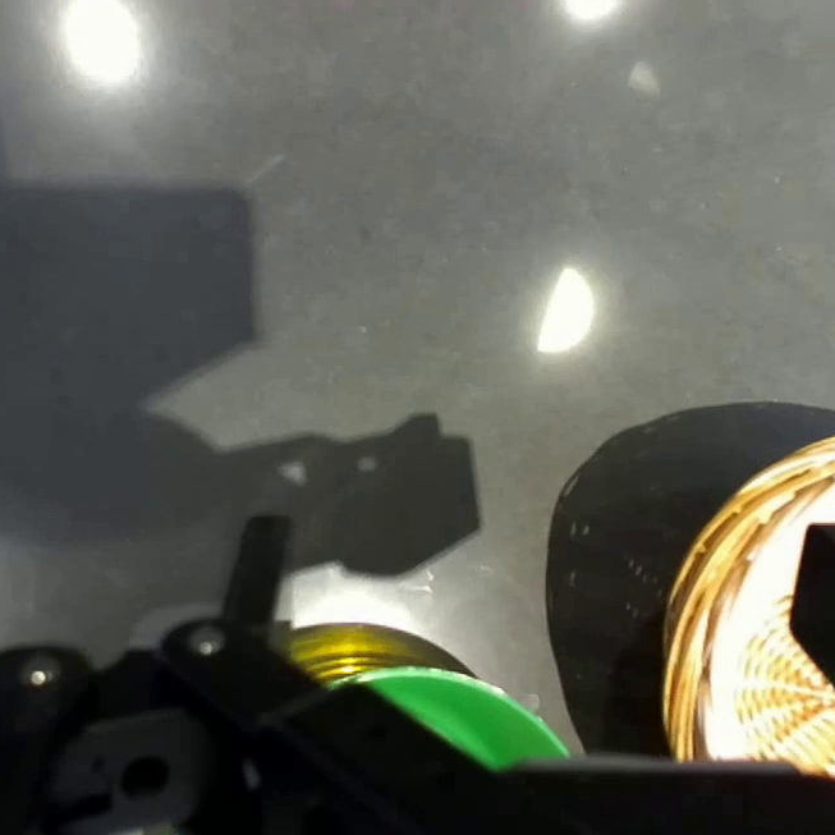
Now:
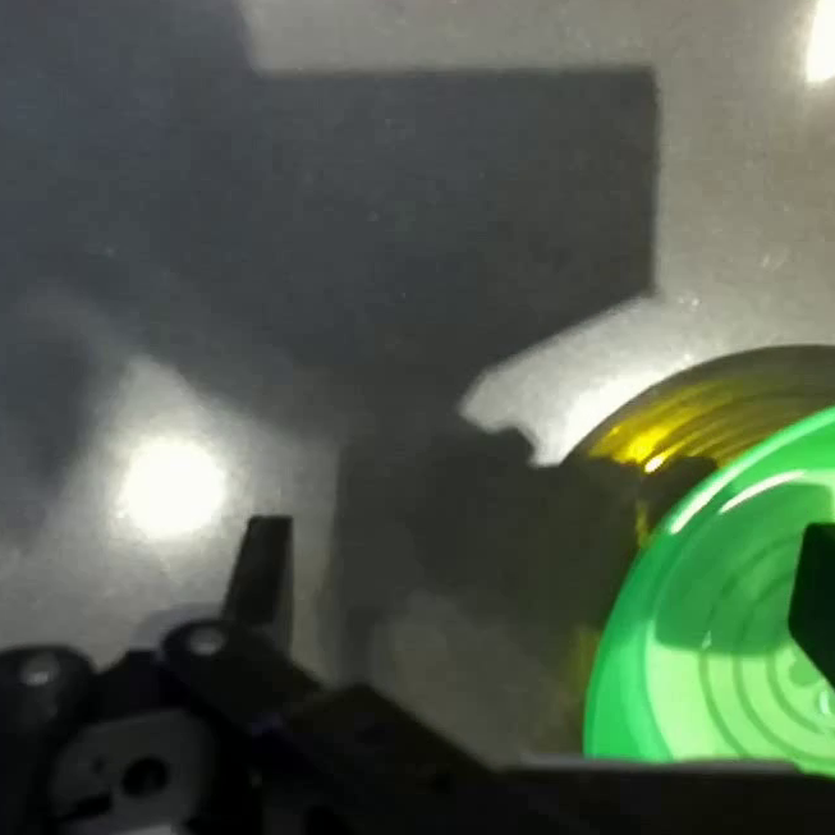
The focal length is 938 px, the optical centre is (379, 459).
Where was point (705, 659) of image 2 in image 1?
hidden
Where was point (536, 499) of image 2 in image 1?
hidden
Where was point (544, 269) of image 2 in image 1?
[226, 536]
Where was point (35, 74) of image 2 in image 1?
out of view
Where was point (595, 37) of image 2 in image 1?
[285, 400]
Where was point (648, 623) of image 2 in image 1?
hidden
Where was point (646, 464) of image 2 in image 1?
hidden
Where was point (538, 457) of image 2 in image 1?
hidden
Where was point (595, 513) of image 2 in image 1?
hidden
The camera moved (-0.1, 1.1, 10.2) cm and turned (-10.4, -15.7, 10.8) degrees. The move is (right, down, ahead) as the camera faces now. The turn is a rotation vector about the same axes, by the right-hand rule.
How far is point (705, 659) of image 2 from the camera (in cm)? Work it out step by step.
Same point in image 1: hidden, so can't triangulate
Estimated depth: about 20.1 cm
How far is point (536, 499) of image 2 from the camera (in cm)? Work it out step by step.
Same point in image 1: hidden, so can't triangulate
Estimated depth: about 20.6 cm
